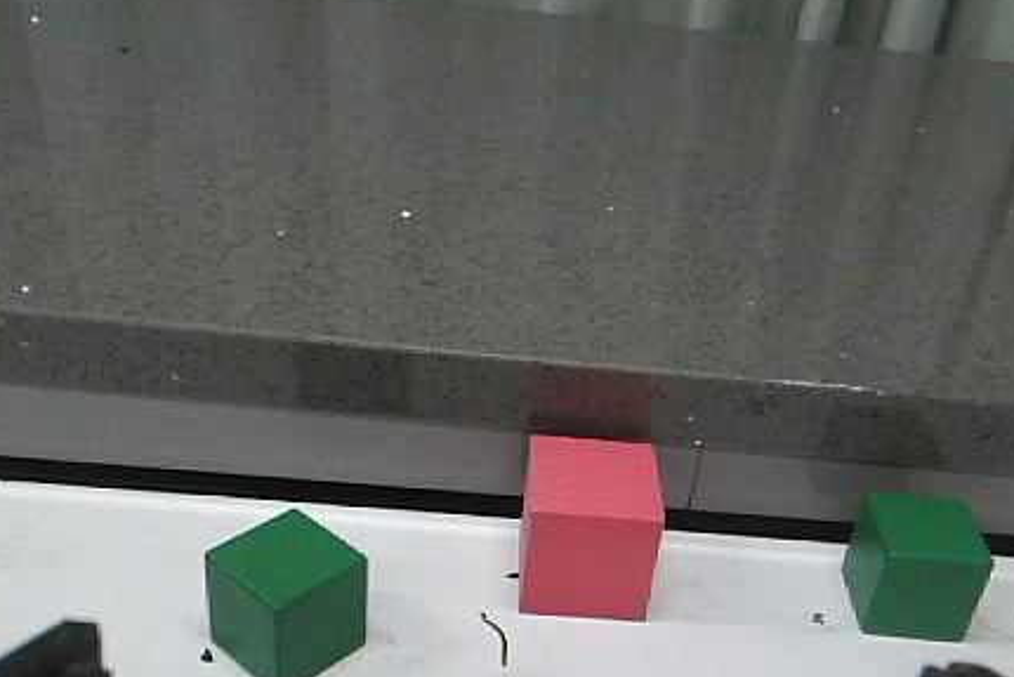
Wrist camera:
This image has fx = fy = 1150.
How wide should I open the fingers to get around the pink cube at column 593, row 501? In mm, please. 59 millimetres
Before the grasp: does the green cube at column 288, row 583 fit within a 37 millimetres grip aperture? No
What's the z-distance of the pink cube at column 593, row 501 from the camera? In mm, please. 506 millimetres
